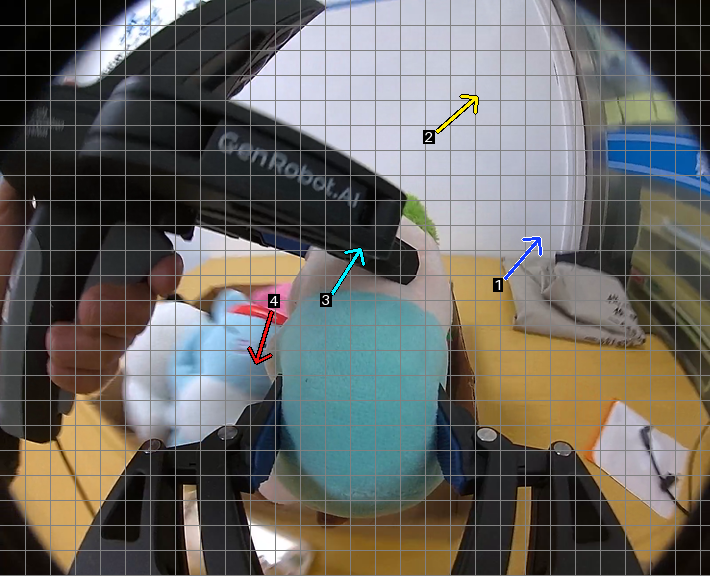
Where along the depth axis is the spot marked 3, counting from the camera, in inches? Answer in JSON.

{"answer_in": 2.8}

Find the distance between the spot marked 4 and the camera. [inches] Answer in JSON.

{"answer_in": 8.3}

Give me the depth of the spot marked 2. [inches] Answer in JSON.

{"answer_in": 20.7}

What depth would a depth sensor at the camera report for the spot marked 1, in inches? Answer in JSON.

{"answer_in": 26.3}

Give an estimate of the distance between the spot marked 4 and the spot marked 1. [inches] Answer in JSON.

{"answer_in": 32.4}

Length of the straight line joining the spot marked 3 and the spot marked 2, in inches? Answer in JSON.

{"answer_in": 30.9}

